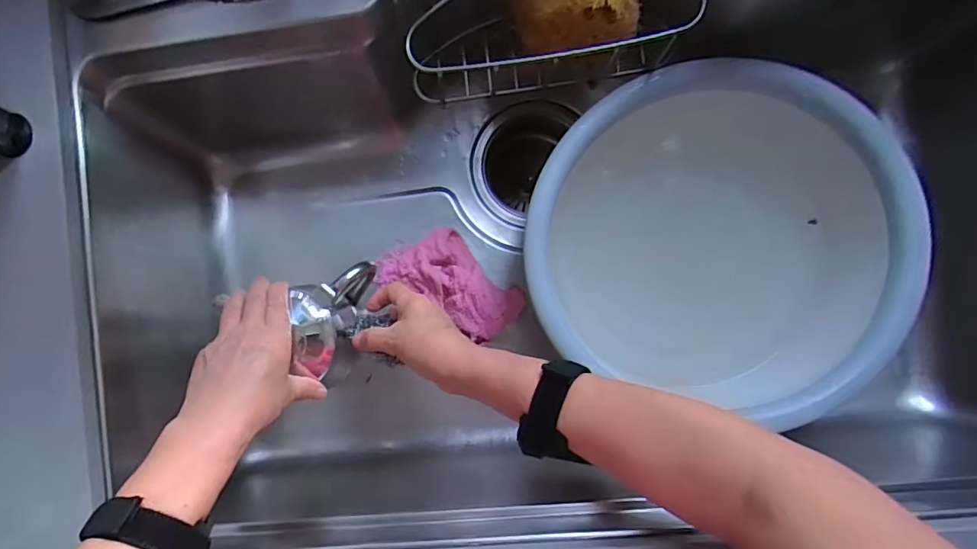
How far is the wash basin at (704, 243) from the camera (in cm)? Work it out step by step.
Opposite edges: (524, 243), (933, 243)
Physical size ≈ 40.3 cm
Size in pixels = 933 − 524 = 409 px
Focal length ≈ 520 px
Depth = focal length × physical size ÷ size in pixels = 520 × 40.3 ÷ 409 = 51.2 cm
